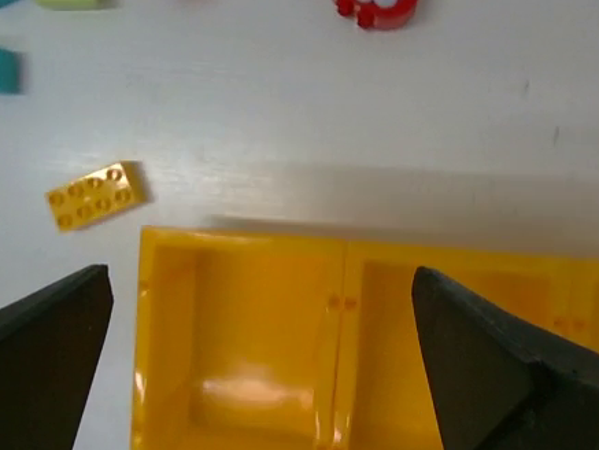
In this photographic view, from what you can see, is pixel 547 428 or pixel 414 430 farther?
pixel 414 430

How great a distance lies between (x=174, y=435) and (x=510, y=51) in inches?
13.50

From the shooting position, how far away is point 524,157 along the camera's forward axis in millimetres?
358

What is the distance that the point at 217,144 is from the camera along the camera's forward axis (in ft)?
1.243

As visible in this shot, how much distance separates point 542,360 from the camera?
0.085 m

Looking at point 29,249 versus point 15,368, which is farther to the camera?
point 29,249

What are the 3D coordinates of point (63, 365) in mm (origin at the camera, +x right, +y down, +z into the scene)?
(-51, 31, 116)

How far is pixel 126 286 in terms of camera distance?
397mm

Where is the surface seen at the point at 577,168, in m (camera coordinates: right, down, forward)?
(0.182, -0.037, 0.355)

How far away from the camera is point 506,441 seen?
90 mm

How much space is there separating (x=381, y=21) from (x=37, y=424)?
30.8 cm

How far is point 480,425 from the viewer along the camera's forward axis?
0.100 m

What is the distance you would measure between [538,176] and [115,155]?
0.294 meters

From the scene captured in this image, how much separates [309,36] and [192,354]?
24.2cm

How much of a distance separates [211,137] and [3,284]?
20.1cm

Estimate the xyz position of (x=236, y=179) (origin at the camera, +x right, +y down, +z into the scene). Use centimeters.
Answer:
(-4.5, -3.3, 38.0)

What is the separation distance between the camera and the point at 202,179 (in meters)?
0.382

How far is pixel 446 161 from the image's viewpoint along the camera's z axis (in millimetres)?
363

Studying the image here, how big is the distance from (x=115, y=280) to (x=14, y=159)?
120 mm

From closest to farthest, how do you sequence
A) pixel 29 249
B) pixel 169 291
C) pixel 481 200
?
pixel 169 291, pixel 481 200, pixel 29 249

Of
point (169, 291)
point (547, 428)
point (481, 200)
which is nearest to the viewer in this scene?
point (547, 428)

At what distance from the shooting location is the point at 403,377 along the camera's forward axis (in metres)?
0.380

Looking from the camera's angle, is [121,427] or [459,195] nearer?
[459,195]
